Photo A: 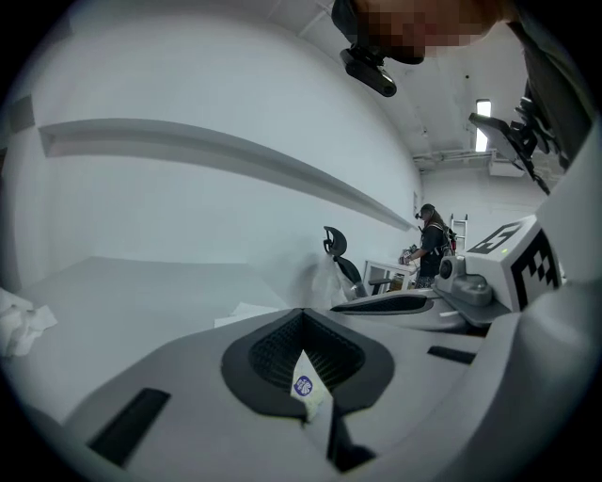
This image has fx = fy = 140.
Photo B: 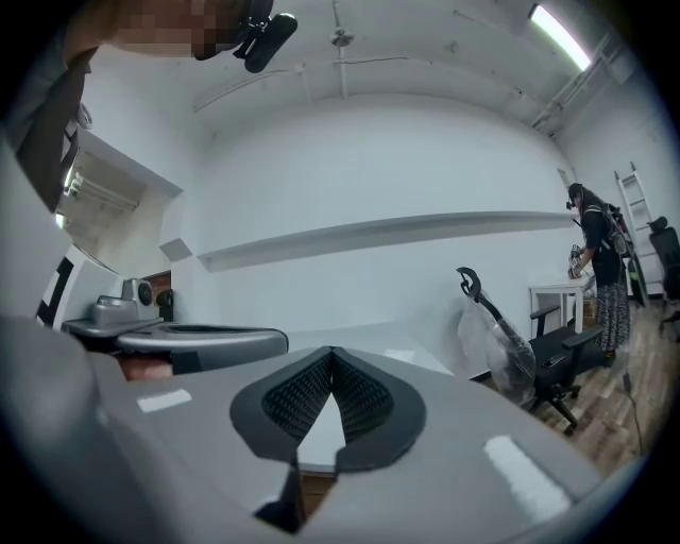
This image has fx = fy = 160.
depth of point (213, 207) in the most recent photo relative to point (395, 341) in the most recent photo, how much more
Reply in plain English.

Point (213, 207) in the most recent photo is 437 millimetres farther back.

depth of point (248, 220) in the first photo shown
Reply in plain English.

Estimated at 864 millimetres.

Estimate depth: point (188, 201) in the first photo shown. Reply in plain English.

Around 644 millimetres.

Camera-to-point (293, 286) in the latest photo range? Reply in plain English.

Roughly 1198 millimetres.

